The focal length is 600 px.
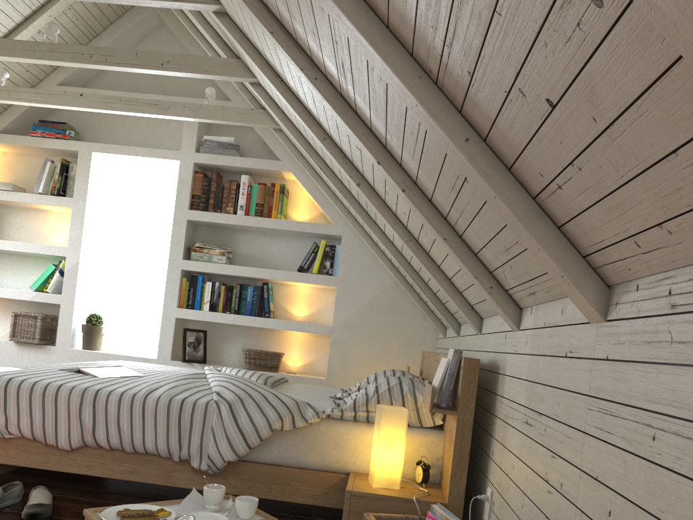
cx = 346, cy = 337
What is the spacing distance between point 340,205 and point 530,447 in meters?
2.35

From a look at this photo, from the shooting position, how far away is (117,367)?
2.55 m

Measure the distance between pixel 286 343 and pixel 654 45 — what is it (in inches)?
144

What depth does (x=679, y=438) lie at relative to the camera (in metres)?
0.68

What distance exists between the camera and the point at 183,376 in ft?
8.57

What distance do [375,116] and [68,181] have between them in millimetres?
3273

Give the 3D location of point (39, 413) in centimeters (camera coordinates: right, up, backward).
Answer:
(-106, -26, -205)

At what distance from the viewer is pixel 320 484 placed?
6.74 feet

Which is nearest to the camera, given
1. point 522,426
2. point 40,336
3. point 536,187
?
point 536,187

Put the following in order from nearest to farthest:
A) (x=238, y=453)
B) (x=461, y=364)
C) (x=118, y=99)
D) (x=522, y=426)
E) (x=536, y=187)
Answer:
1. (x=536, y=187)
2. (x=522, y=426)
3. (x=461, y=364)
4. (x=238, y=453)
5. (x=118, y=99)

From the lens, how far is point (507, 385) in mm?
1606

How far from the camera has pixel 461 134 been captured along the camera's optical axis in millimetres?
963

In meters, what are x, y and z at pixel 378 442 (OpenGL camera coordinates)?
(0.10, -0.33, -1.85)

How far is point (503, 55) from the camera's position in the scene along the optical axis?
2.37 feet

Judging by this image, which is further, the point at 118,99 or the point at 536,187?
the point at 118,99

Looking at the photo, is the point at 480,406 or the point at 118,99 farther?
the point at 118,99

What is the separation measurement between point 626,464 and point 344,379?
10.1 feet

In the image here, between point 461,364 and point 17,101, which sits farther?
point 17,101

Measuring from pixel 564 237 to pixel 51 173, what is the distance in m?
3.97

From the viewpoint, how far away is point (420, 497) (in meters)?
1.80

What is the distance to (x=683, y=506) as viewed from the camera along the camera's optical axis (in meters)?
0.65

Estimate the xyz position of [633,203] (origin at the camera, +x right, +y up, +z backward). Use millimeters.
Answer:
(341, 159, -708)

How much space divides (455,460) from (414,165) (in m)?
0.86
